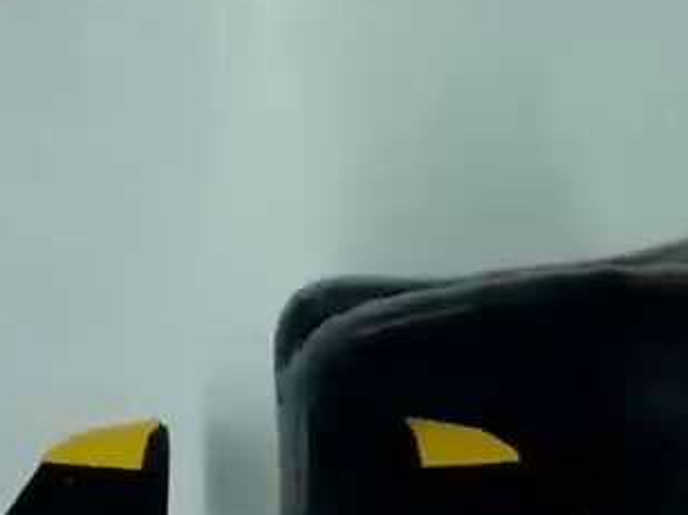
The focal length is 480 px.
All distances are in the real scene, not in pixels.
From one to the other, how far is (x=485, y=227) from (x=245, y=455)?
0.115m

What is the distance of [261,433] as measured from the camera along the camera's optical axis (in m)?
0.148

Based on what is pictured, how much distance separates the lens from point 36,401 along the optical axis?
150mm

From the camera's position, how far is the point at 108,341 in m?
0.158

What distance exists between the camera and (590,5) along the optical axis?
0.208m

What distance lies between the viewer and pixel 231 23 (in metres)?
0.205

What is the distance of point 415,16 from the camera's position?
20.3 centimetres

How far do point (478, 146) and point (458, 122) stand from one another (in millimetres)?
13

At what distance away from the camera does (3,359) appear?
154 millimetres

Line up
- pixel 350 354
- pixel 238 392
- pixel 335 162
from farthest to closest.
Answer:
pixel 335 162
pixel 238 392
pixel 350 354

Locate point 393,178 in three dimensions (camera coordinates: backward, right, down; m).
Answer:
(-0.176, 0.019, -0.029)

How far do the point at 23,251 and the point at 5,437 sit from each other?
0.263 feet

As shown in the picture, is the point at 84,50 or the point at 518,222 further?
the point at 84,50

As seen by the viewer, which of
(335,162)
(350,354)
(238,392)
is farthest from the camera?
(335,162)

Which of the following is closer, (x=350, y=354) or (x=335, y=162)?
(x=350, y=354)

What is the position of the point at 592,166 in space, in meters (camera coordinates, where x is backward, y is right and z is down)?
(-0.177, 0.105, -0.035)

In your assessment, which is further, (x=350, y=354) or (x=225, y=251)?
(x=225, y=251)

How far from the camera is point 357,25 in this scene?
20.2cm

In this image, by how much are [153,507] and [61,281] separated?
0.409 ft

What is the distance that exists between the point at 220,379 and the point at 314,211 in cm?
6.8

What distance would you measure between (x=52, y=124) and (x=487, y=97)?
0.657 feet

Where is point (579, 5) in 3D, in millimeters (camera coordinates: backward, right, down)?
(-207, 132, -129)

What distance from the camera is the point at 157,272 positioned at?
166 mm
